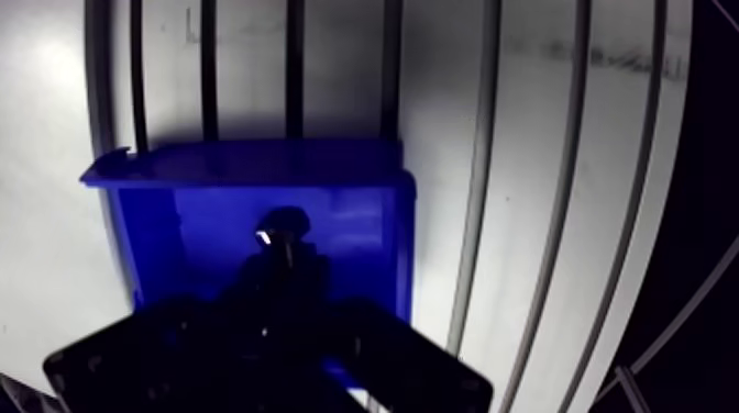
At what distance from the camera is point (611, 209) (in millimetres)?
217

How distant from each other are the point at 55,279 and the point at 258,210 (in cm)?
19.4

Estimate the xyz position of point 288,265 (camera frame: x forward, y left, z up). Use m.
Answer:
(0.163, 0.030, -0.018)

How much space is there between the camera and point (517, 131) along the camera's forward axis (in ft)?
0.68

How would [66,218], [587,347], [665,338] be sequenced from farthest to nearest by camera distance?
1. [665,338]
2. [587,347]
3. [66,218]

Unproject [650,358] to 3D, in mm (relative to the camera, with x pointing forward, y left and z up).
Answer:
(1344, -1150, -568)

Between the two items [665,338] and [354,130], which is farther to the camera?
[665,338]

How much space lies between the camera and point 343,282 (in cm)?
24.6

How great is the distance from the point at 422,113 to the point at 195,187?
11.8 centimetres

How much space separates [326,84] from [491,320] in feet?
0.56

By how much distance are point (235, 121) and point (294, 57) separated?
1.86 inches

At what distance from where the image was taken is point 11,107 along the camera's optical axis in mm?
213

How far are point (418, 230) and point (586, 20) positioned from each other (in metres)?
0.15

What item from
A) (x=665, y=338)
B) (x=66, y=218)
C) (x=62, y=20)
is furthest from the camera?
(x=665, y=338)

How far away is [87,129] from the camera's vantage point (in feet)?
0.71

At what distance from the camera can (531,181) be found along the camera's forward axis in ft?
0.71

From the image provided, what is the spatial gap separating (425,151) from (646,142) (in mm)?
135

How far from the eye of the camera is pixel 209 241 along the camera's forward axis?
24.6 centimetres

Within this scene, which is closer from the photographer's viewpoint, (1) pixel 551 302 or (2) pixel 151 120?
(2) pixel 151 120

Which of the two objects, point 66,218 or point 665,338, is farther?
point 665,338

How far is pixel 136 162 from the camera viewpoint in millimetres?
186

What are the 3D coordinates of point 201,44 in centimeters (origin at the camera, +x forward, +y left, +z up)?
(20.6, 9.0, 9.6)

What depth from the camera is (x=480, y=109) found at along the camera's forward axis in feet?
0.70
